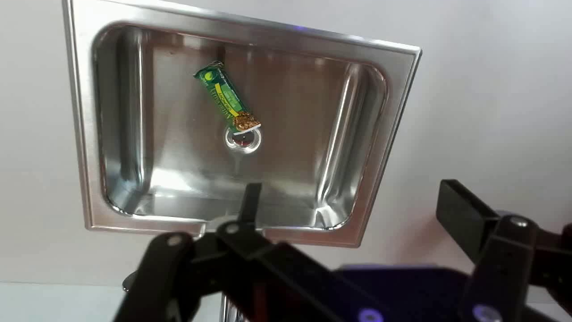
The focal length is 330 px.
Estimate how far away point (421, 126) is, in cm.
53.6
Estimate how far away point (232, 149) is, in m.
0.624
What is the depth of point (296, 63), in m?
0.564
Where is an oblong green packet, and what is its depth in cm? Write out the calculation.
Position in the image: (211, 75)
Endpoints: (206, 66), (247, 131)
Apparent size = √((247 − 206)² + (131 − 66)²) = 77 px
Physical size ≈ 13.1 cm
Distance from the camera = focal length × physical size / apparent size = 330 × 13.1 / 77 = 56.1 cm
